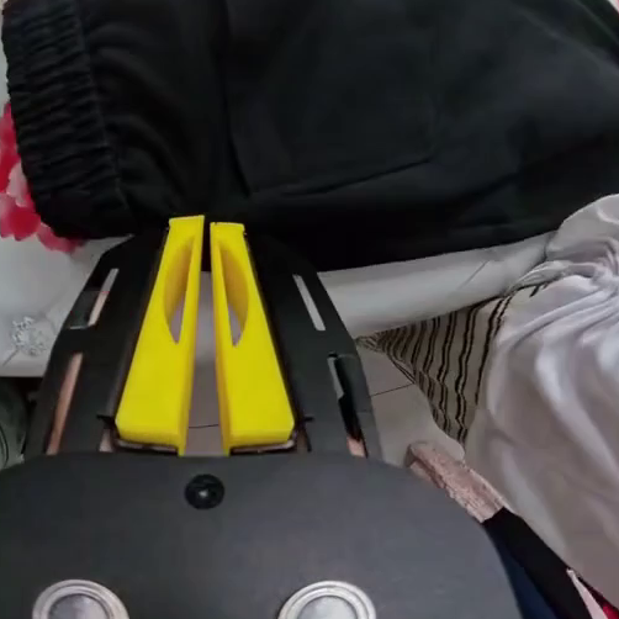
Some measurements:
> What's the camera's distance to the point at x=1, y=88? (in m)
0.186 metres
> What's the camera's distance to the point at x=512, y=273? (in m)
0.380 metres
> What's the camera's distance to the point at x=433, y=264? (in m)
0.343 metres
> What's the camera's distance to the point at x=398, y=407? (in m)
1.607 metres
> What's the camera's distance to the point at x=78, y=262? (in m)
0.246 metres
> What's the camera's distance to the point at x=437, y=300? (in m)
0.362 metres
